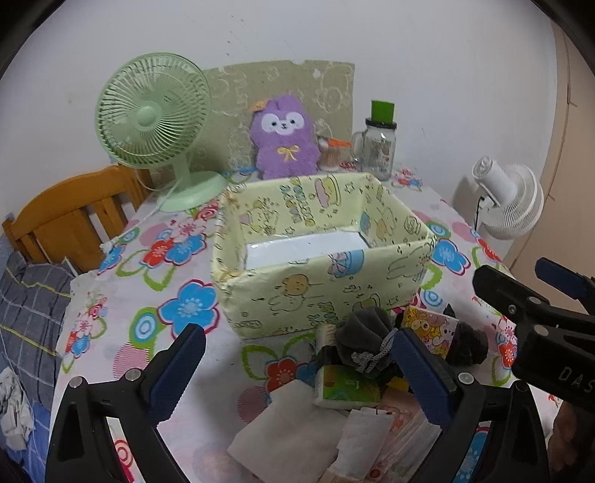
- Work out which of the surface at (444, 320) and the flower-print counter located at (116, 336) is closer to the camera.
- the surface at (444, 320)
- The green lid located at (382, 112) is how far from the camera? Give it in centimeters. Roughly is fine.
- approx. 42 centimeters
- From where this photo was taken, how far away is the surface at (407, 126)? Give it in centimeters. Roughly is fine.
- approx. 56 centimeters
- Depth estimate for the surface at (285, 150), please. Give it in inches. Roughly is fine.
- approx. 18 inches
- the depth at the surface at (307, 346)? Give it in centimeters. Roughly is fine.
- approx. 21 centimeters
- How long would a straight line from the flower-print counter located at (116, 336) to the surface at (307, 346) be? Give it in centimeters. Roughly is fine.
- approx. 24 centimeters
